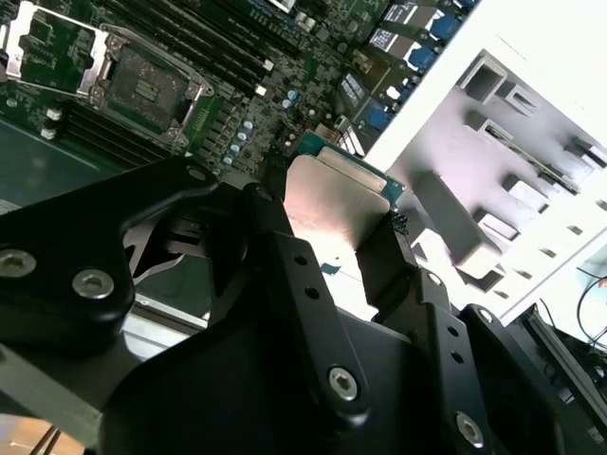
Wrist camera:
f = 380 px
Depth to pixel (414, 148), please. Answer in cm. 38.8 centimetres
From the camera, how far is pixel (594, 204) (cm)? 43.6 centimetres
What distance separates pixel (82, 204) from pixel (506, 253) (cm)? 49.5 centimetres
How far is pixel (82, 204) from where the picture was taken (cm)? 7.8 centimetres
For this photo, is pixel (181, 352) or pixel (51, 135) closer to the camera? pixel (181, 352)
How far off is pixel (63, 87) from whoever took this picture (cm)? 33.0 centimetres
